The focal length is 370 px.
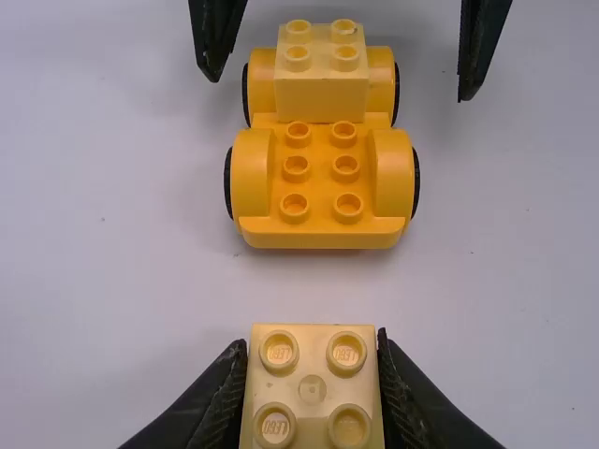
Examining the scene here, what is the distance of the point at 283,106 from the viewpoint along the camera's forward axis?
12.8 centimetres

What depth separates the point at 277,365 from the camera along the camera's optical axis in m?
0.086

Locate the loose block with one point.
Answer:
(314, 388)

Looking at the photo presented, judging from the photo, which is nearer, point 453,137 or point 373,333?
point 373,333

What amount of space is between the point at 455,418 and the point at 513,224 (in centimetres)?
9.8

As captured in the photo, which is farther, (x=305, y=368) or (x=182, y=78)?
(x=182, y=78)

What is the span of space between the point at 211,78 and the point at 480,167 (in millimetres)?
115

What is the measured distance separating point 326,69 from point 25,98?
15.5 cm

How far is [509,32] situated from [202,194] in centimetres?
19.3

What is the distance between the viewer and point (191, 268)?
126 millimetres

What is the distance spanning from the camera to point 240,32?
0.679 feet

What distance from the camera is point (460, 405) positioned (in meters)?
0.102

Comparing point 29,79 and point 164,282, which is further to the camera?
point 29,79

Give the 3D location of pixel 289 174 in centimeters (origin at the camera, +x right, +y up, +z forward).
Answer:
(-0.6, 1.7, 11.7)

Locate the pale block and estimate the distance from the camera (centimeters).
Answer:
(313,412), 8.4 centimeters

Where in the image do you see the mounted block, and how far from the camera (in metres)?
[322, 97], 0.126 metres

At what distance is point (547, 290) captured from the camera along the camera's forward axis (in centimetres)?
12.0

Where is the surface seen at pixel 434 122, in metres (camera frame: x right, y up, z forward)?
(0.058, 0.048, 0.165)

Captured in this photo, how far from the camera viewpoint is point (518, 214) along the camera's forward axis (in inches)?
5.39

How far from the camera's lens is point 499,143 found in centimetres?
15.7
